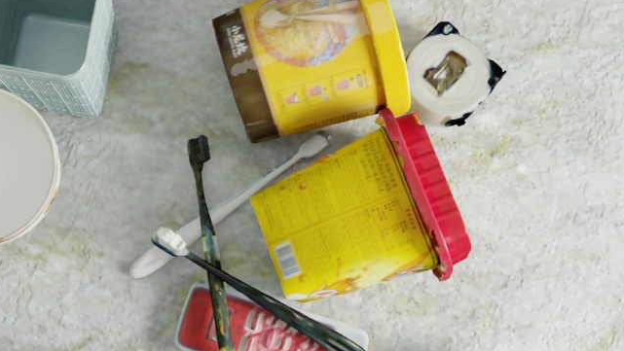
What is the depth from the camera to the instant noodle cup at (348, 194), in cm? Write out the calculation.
Edges: (268, 248), (447, 181)
Real span parallel to the image plane ≈ 13.2 cm
Span in pixels = √((447 − 268)² + (248 − 181)²) = 191 px
Focal length ≈ 890 px
Depth = focal length × real span ÷ span in pixels = 890 × 13.2 ÷ 191 = 61.5 cm
